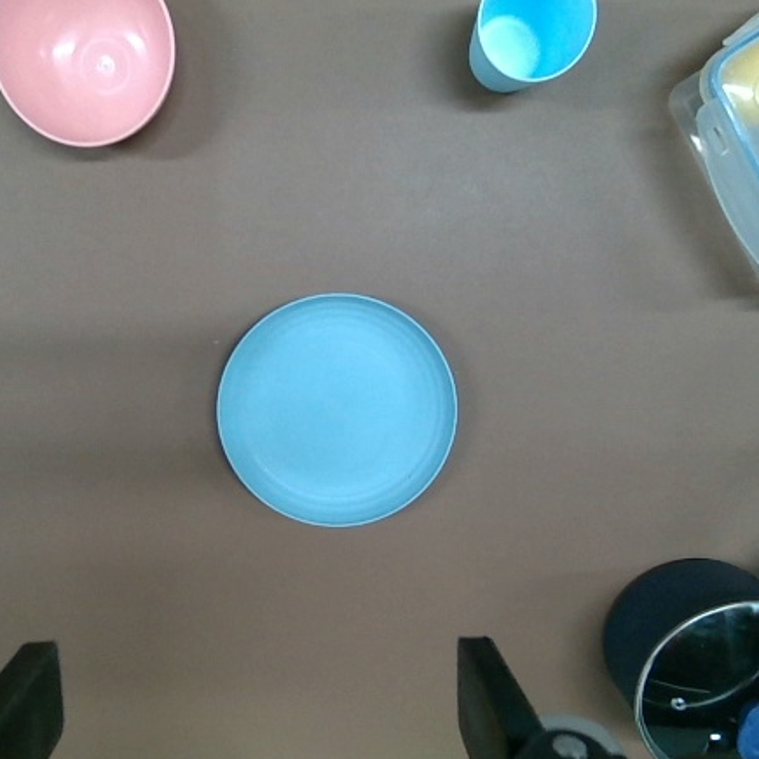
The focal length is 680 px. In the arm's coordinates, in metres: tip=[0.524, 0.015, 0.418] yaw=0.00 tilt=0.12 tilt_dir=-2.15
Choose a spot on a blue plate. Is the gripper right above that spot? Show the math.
Blue plate: at (339, 391)
Where the gripper would land: (319, 368)
Offset right in the picture ≈ 0.017 m
Offset up in the picture ≈ -0.020 m
Picture right, in the arm's axes = (cos(yaw), sin(yaw)) = (cos(0.00), sin(0.00)) = (1.000, 0.000)
Picture up, in the arm's axes = (-sin(yaw), cos(yaw)) = (0.000, 1.000)
Move = offset right · picture right + offset up · picture up = 0.017 · (1.000, 0.000) + (-0.020) · (0.000, 1.000) = (0.017, -0.020) m
Goal = tip + move = (0.524, 0.015) + (0.017, -0.020) = (0.541, -0.005) m
Distance to move = √(0.017² + (-0.020)²) = 0.026 m
Lined up (within 0.02 m)? 0.026 ≥ 0.02, so no
